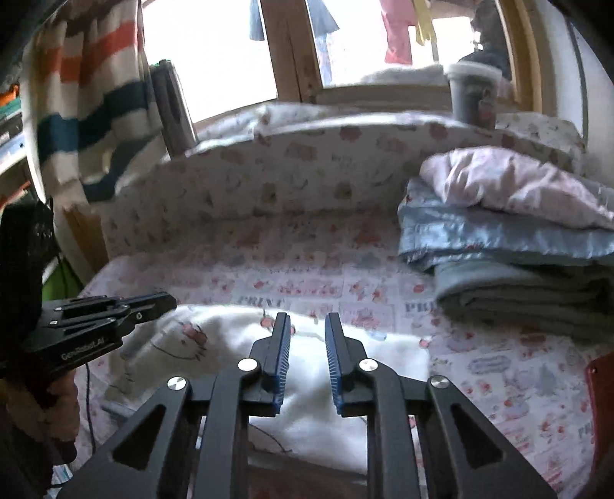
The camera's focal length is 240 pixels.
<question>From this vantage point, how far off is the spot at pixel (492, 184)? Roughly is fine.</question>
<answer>I'd estimate 0.17 m.</answer>
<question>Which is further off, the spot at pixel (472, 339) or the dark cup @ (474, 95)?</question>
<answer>My answer is the dark cup @ (474, 95).</answer>
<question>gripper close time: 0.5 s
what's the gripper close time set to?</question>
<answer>0.5 s</answer>
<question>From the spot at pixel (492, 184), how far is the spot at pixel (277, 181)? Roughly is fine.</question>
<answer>~0.30 m</answer>
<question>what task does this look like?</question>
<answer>Probably folding or stacking laundry</answer>
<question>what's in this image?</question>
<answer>A wrist-camera view of a bed with patterned bedding, a white cloth in front of the gripper, a pile of folded fabric on the right, and a window behind.</answer>
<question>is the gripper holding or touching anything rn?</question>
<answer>The jaws are open and don't appear to be gripping anything, though they're right at the white cloth.</answer>
